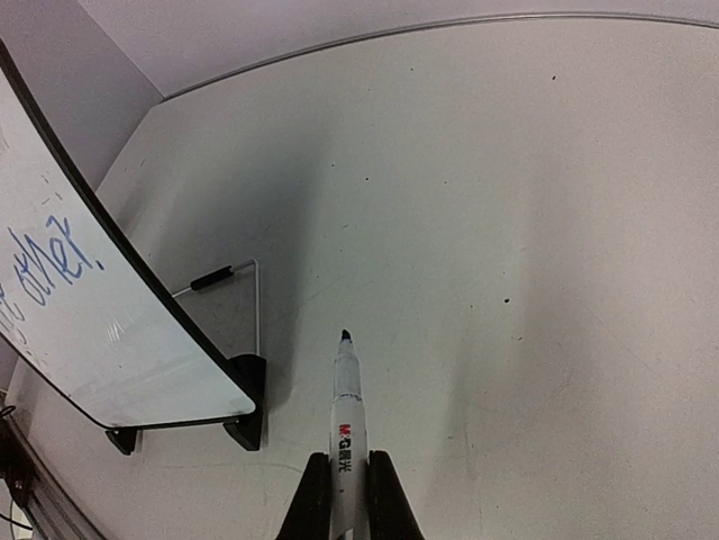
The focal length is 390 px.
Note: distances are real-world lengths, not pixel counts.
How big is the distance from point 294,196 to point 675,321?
35.3 cm

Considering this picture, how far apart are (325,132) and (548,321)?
313 mm

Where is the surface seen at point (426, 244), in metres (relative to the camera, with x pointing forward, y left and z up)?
(0.300, -0.058, 0.021)

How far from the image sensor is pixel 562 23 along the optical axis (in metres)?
0.367

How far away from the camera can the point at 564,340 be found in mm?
223

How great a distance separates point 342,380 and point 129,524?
0.344 metres

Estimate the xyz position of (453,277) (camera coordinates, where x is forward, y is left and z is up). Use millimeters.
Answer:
(278, -74, -4)

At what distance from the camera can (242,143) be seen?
484mm

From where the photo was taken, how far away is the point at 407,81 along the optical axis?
41.3cm

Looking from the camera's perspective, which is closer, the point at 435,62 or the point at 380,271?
the point at 380,271

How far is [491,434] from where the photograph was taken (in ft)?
0.708

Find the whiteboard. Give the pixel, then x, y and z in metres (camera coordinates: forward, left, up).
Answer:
(114, 348), at (0.226, 0.161, -0.052)

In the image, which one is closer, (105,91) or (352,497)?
(352,497)

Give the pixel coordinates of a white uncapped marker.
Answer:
[347, 412]

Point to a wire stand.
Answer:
(214,277)

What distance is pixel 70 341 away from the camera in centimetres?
22.8

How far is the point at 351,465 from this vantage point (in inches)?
3.39

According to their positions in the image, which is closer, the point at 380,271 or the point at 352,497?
the point at 352,497

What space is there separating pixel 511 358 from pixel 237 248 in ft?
0.921

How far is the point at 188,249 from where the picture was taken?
1.387 feet
